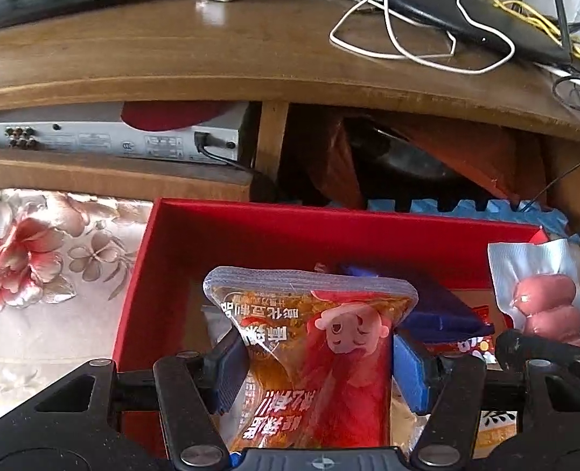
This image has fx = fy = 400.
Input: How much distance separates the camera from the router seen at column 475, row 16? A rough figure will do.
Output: 0.37 m
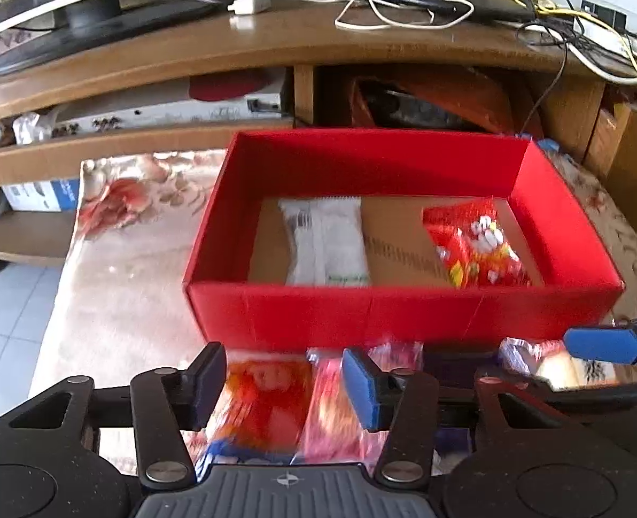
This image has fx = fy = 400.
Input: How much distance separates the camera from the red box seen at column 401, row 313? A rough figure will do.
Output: 0.22 m
